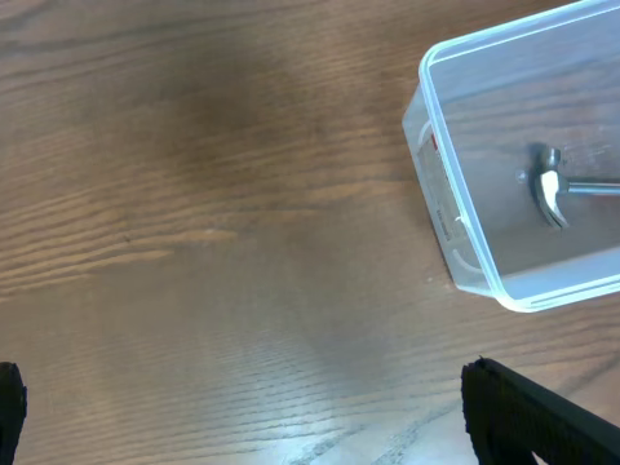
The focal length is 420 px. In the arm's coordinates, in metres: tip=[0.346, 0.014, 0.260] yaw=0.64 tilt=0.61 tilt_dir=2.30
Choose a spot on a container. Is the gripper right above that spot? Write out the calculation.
Container: pixel (554, 79)
Going straight down, the gripper lands at: (277, 319)
Offset right in the picture ≈ 0.248 m
Offset up in the picture ≈ 0.213 m
Picture right, in the arm's axes = (cos(yaw), sin(yaw)) = (cos(0.64), sin(0.64)) = (0.802, 0.597)
Picture up, in the arm's axes = (-sin(yaw), cos(yaw)) = (-0.597, 0.802)
Move = offset right * picture right + offset up * picture up = 0.248 * (0.802, 0.597) + 0.213 * (-0.597, 0.802) = (0.072, 0.319) m
Goal = tip + move = (0.346, 0.014) + (0.072, 0.319) = (0.418, 0.333) m
Distance to move = sqrt(0.072^2 + 0.319^2) = 0.327 m
Lined up (within 0.02 m)? 0.327 >= 0.02, so no
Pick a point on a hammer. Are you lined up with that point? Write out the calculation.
Hammer: pixel (554, 185)
Going straight down, the gripper lands at: (277, 319)
Offset right in the picture ≈ 0.238 m
Offset up in the picture ≈ 0.116 m
Picture right, in the arm's axes = (cos(yaw), sin(yaw)) = (cos(0.64), sin(0.64)) = (0.802, 0.597)
Picture up, in the arm's axes = (-sin(yaw), cos(yaw)) = (-0.597, 0.802)
Move = offset right * picture right + offset up * picture up = 0.238 * (0.802, 0.597) + 0.116 * (-0.597, 0.802) = (0.122, 0.235) m
Goal = tip + move = (0.346, 0.014) + (0.122, 0.235) = (0.468, 0.249) m
Distance to move = sqrt(0.122^2 + 0.235^2) = 0.265 m
Lined up (within 0.02 m)? 0.265 >= 0.02, so no
